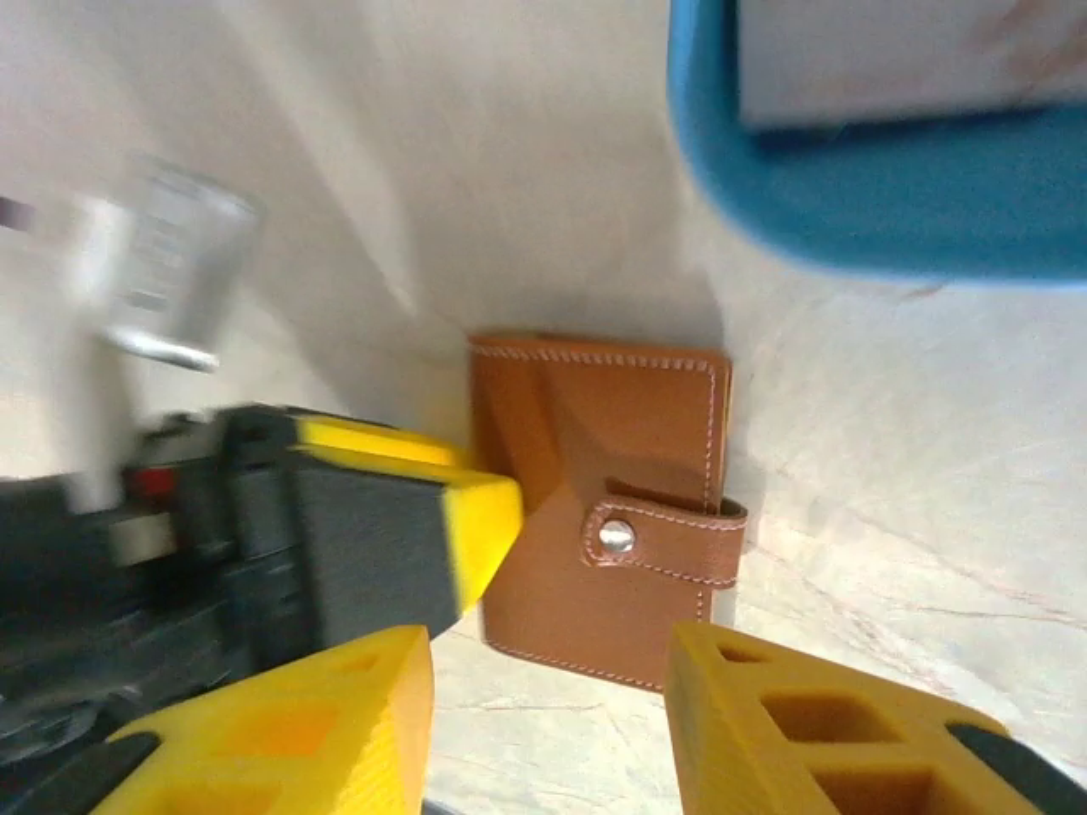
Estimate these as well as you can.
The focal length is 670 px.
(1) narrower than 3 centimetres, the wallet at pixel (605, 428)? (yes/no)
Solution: no
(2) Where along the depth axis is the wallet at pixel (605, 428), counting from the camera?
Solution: about 18.5 centimetres
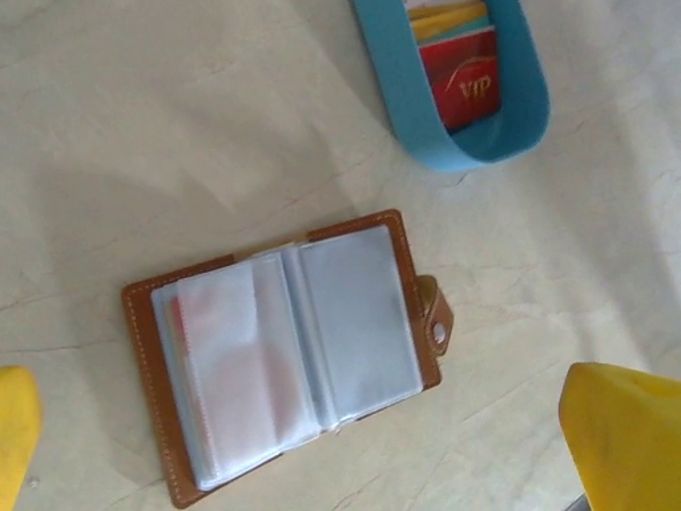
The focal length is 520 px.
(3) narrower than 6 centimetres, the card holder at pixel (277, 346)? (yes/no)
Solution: no
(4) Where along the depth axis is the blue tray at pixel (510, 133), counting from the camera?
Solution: about 34.6 centimetres
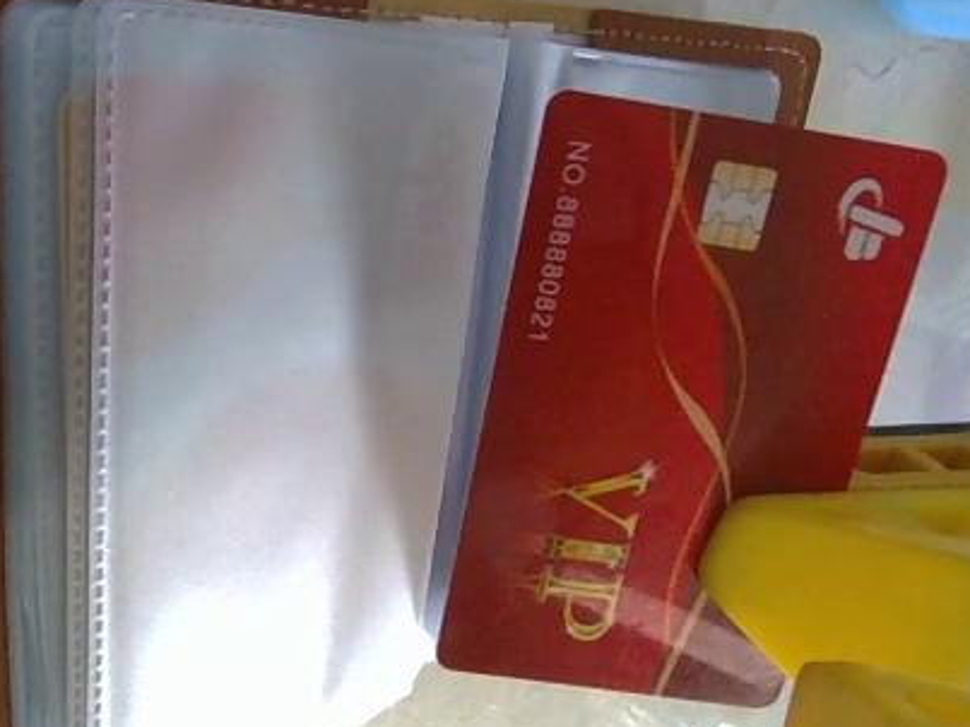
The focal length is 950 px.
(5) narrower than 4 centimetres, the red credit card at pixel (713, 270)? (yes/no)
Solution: no
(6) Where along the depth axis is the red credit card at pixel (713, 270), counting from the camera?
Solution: about 12.4 centimetres
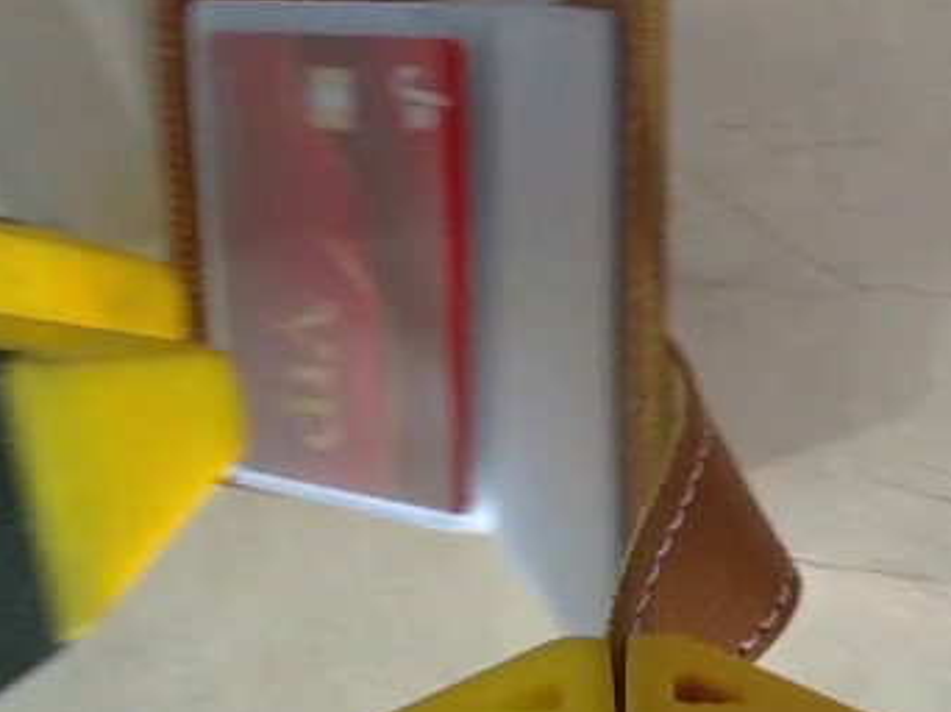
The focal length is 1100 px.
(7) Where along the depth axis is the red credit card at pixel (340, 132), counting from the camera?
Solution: about 19.8 centimetres
